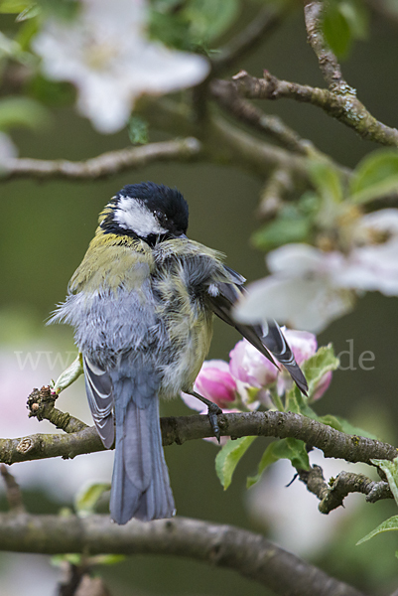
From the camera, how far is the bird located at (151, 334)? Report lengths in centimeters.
38.3
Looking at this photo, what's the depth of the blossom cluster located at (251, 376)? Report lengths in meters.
0.350
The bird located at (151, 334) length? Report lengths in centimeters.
13.5
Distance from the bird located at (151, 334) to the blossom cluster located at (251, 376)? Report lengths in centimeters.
5.3
